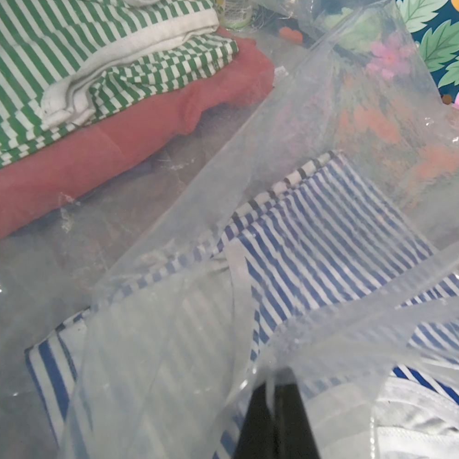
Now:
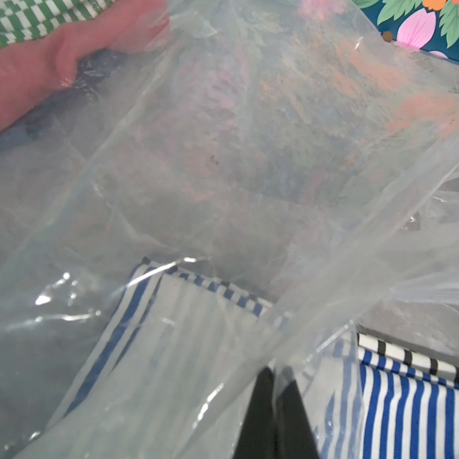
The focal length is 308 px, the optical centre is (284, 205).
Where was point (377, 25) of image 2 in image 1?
[439, 89]
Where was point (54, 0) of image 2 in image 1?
[188, 61]
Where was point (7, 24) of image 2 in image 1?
[152, 78]
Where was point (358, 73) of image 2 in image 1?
[422, 132]
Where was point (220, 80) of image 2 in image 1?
[302, 131]
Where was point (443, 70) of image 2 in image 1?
out of view
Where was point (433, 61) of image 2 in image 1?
out of view
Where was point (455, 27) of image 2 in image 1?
out of view
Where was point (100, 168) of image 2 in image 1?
[204, 203]
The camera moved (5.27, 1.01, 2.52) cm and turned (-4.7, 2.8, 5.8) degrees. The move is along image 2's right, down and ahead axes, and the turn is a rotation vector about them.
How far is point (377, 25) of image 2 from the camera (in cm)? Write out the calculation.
In image 1: (439, 89)
Lens distortion: small, but non-square pixels can throw off triangulation
Depth ≈ 38.2 cm
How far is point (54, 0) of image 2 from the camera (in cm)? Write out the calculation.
In image 1: (188, 61)
Lens distortion: small, but non-square pixels can throw off triangulation
Depth ≈ 19.9 cm
